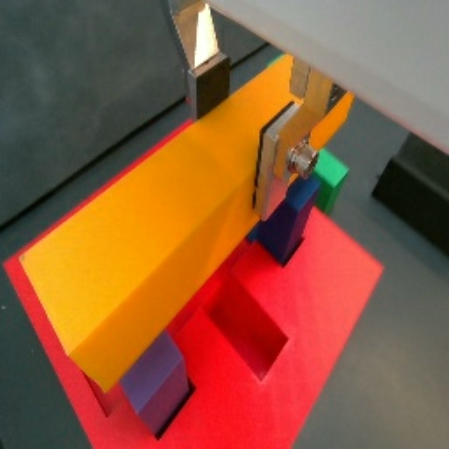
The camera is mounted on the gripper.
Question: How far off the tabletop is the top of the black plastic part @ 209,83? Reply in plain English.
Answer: It reaches 18.7 cm.

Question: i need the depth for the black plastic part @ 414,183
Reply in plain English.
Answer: Estimated at 30.5 cm.

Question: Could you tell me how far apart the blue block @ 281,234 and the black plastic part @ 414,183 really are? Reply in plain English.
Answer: They're about 19.6 cm apart.

